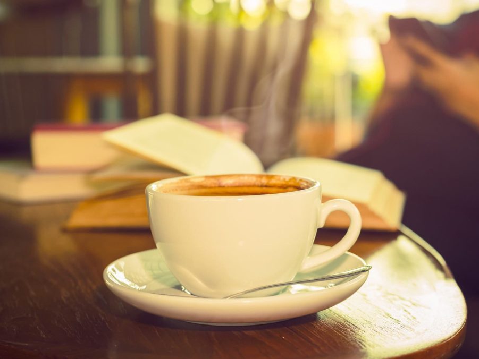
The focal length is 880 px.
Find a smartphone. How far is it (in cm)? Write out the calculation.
Pixel: (419, 31)
Endpoints: (388, 19), (448, 44)
Apparent size = sqrt((448 - 388)^2 + (44 - 19)^2) = 65 px
Actual size ≈ 9.1 cm
Distance = focal length * actual size / apparent size = 880 * 9.1 / 65 = 123.2 cm
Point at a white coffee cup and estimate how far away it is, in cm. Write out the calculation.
Pixel: (242, 229)
Endpoints: (152, 231), (360, 228)
Apparent size = sqrt((360 - 152)^2 + (231 - 228)^2) = 208 px
Actual size ≈ 12.0 cm
Distance = focal length * actual size / apparent size = 880 * 12.0 / 208 = 50.8 cm
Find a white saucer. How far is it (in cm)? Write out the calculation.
Pixel: (183, 305)
Endpoints: (104, 282), (351, 294)
Apparent size = sqrt((351 - 104)^2 + (294 - 282)^2) = 247 px
Actual size ≈ 13.5 cm
Distance = focal length * actual size / apparent size = 880 * 13.5 / 247 = 48.1 cm
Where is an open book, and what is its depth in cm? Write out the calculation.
Pixel: (241, 159)
Endpoints: (102, 134), (401, 203)
Apparent size = sqrt((401 - 102)^2 + (203 - 134)^2) = 307 px
Actual size ≈ 25.0 cm
Distance = focal length * actual size / apparent size = 880 * 25.0 / 307 = 71.7 cm
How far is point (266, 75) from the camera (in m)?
1.456
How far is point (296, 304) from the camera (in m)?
0.472
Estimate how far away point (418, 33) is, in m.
1.229
